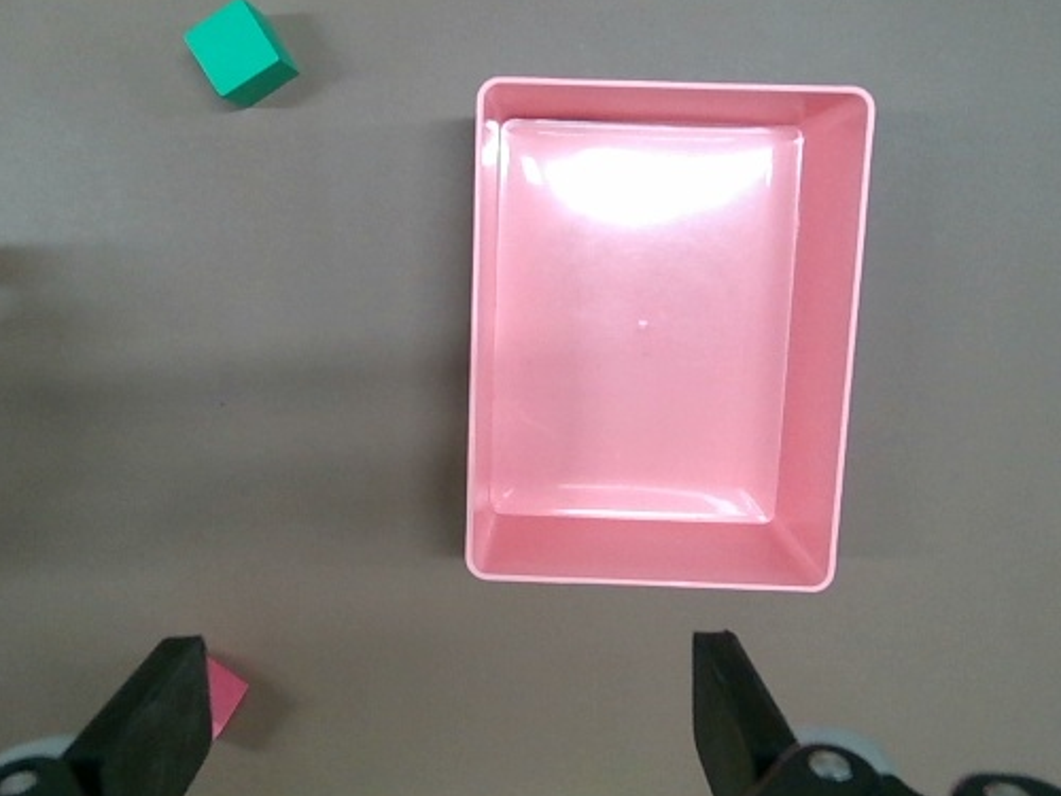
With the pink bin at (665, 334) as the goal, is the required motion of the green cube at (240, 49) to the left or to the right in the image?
right
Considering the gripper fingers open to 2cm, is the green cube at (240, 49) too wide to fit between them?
yep
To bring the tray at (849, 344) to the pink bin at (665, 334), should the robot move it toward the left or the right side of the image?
left
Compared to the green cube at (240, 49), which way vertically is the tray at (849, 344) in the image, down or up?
down
